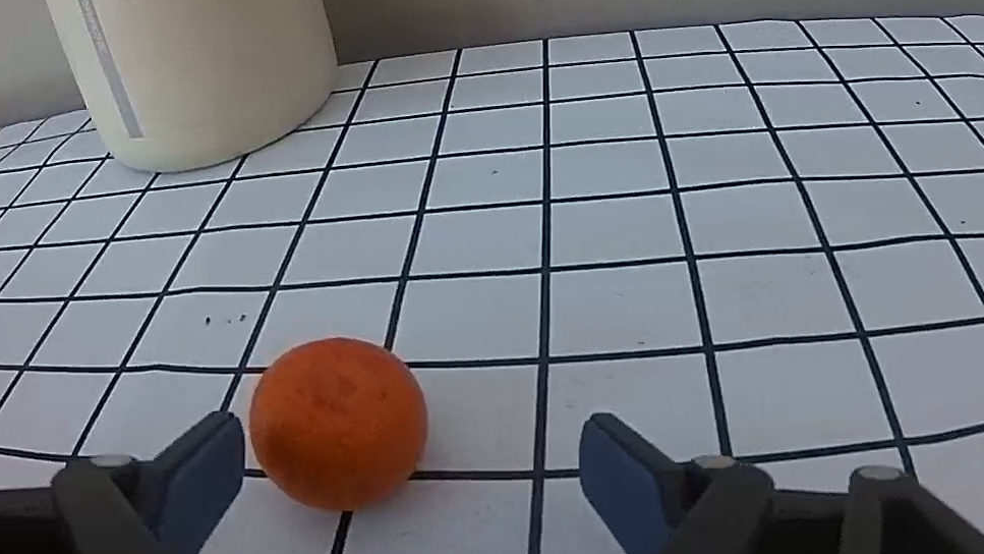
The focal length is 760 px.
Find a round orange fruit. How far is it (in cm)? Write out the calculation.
Location: (339, 435)
Edge pixels: (337, 337), (337, 511)
Size in pixels = 511 − 337 = 174 px
Physical size ≈ 4.1 cm
Depth = focal length × physical size / size in pixels = 760 × 4.1 / 174 = 17.9 cm
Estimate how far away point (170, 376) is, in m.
0.238
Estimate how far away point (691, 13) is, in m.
0.399
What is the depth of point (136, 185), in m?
0.354
